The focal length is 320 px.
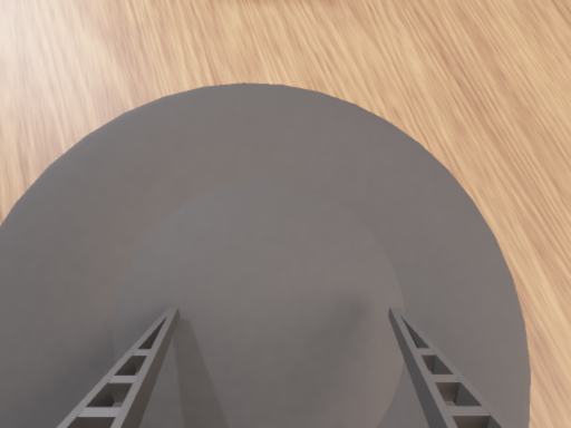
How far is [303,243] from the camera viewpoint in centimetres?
15.7

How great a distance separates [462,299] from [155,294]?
14.1cm

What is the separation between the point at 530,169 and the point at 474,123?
0.043m

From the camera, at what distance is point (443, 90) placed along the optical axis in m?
0.204

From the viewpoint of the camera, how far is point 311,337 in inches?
5.66

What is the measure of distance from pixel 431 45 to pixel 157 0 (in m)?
0.180

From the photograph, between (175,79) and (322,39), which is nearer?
(175,79)

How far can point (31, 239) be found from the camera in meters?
0.130

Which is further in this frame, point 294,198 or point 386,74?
point 386,74

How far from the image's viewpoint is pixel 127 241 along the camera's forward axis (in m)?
0.144

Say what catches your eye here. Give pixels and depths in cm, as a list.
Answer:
- plate [253, 268]: 15.0 cm

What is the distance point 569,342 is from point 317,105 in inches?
7.00

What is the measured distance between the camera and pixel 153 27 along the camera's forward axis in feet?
0.626

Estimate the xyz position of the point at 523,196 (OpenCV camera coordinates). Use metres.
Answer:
(0.140, -0.010, 0.187)

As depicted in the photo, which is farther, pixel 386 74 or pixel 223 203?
pixel 386 74

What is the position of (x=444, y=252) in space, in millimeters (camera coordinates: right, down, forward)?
(78, 19, 156)

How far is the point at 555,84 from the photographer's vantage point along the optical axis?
0.219 metres

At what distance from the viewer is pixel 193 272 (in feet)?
0.479
